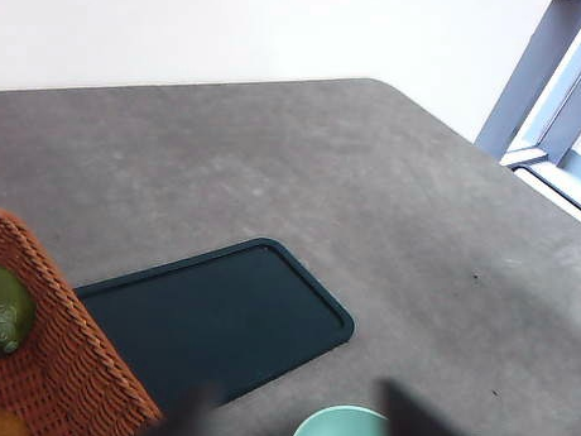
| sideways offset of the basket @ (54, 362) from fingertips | left by 18.5 cm |
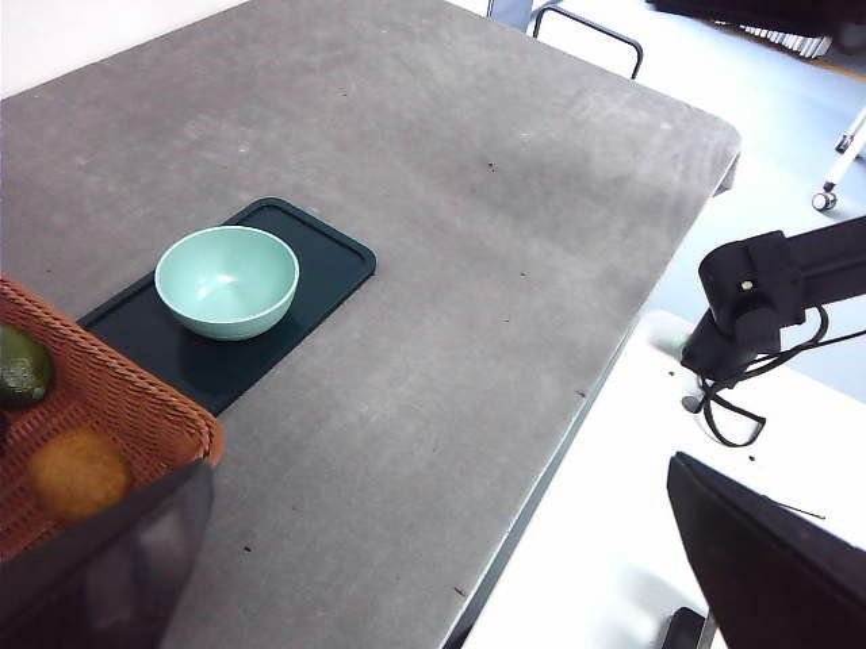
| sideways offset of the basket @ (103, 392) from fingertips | left by 26.6 cm |
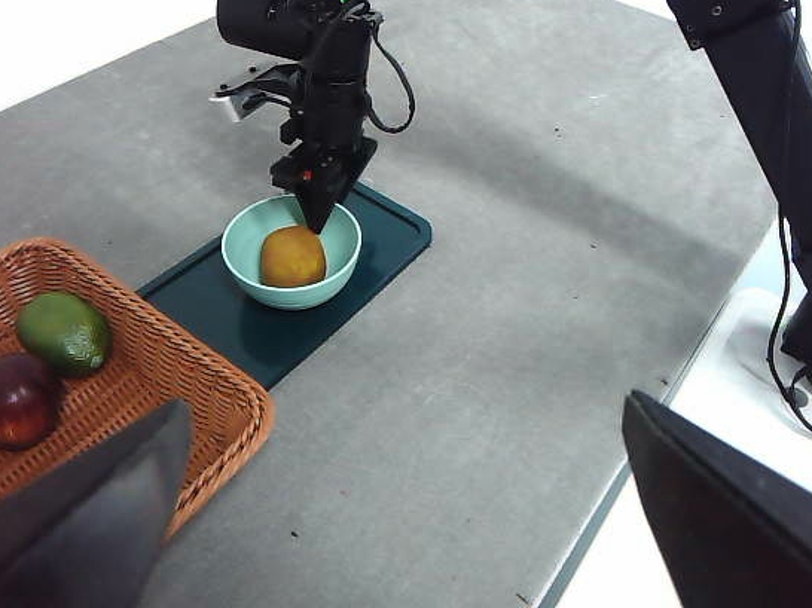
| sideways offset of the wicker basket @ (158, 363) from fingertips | left by 19.5 cm |
